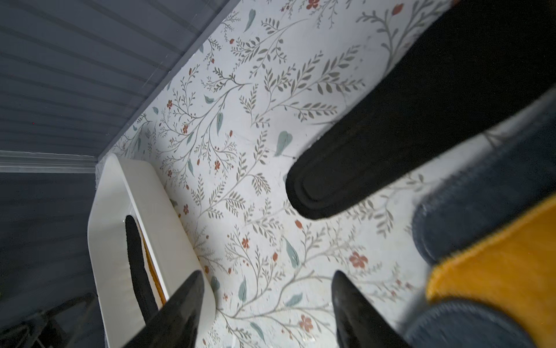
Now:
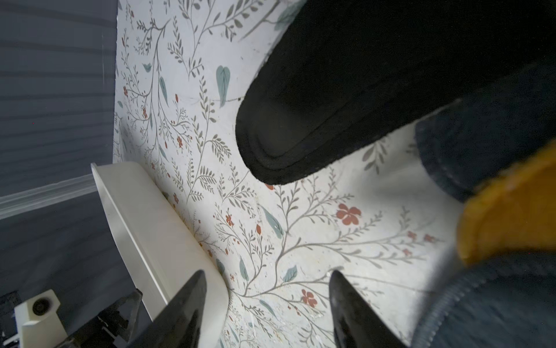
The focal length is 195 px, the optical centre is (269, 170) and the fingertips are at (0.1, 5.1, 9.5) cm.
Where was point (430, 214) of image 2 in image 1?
[412, 270]
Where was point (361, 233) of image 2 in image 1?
[365, 275]
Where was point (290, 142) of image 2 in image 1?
[327, 191]
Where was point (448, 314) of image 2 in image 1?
[416, 336]
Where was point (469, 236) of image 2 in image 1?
[433, 287]
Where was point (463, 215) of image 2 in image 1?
[431, 274]
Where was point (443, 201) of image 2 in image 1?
[421, 264]
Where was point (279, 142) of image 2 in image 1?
[320, 189]
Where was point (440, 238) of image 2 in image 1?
[415, 287]
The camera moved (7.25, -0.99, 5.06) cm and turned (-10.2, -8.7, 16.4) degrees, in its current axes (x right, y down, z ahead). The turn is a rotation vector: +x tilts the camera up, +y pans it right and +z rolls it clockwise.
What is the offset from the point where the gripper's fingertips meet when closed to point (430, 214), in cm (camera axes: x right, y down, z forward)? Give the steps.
Match in image 1: (412, 270)
Lens distortion: small
Corrected for the turn = (412, 270) rotated by (10.2, 8.7, -16.4) degrees = (473, 190)
Disparity in x = 473 − 430 = 43 px
Pixels from centre = 473 − 269 = 204 px
Depth = (focal length × move right − pixels from centre × move ahead) / disparity = (195 × 7.25 − 204 × 5.06) / 43 = (1413.75 − 1032.24) / 43 = 381.51 / 43 = 8.9 cm
Right of the camera ≈ 7.3 cm
Down from the camera ≈ 1.8 cm
From the fingertips = (right, down, depth) − fingertips = (7.3, 1.8, 8.9) − (0.1, 5.1, 9.5) = (7.2, -3.3, -0.6) cm
Between the fingers? no
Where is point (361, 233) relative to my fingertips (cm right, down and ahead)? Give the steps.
Match in image 1: (365, 275)
Lens distortion: small
Corrected for the turn = (365, 275) rotated by (10.2, 8.7, -16.4) degrees = (419, 207)
Disparity in x = 419 − 361 = 58 px
Pixels from centre = 419 − 269 = 150 px
Depth = (focal length × move right − pixels from centre × move ahead) / disparity = (195 × 7.25 − 150 × 5.06) / 58 = (1413.75 − 759) / 58 = 654.75 / 58 = 11.3 cm
Right of the camera ≈ 5.3 cm
Down from the camera ≈ 3.3 cm
From the fingertips = (right, down, depth) − fingertips = (5.3, 3.3, 11.3) − (0.1, 5.1, 9.5) = (5.2, -1.8, 1.8) cm
Between the fingers? no
